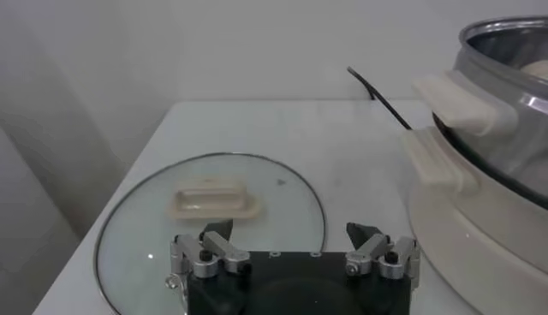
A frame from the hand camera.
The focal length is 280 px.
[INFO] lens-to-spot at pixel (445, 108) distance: 20 cm
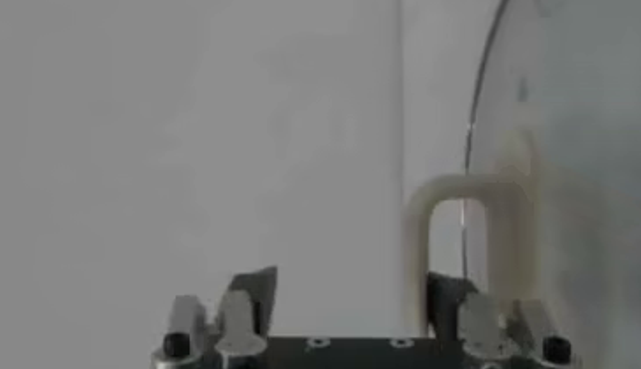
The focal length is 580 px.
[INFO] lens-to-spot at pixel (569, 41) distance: 22 cm
